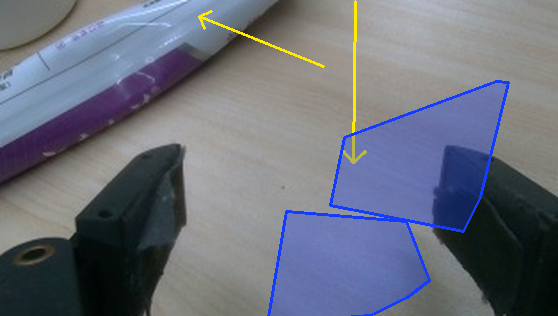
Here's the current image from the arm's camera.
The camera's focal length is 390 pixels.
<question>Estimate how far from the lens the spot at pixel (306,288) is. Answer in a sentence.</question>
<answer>That's 4.7 inches.</answer>
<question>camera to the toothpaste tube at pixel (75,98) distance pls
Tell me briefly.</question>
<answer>About 5.6 inches from the camera.</answer>
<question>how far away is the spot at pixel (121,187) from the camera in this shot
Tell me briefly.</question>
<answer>2.9 inches from the camera.</answer>
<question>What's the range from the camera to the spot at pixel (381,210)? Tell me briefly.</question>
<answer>Maybe 5.1 inches.</answer>
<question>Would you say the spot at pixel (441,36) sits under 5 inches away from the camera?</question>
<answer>Nope</answer>
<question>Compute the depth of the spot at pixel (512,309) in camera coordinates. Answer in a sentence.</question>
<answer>Its depth is about 2.7 inches.</answer>
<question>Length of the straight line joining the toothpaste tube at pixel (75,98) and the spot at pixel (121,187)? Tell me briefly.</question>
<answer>About 3.4 inches.</answer>
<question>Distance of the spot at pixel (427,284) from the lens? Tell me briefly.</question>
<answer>Somewhere near 4.6 inches.</answer>
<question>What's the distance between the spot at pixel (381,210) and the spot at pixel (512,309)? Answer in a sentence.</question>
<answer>They're about 2.4 inches apart.</answer>
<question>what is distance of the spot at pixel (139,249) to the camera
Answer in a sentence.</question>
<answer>That's 2.7 inches.</answer>
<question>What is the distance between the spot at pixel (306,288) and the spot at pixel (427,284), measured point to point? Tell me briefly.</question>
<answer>About 1.4 inches.</answer>
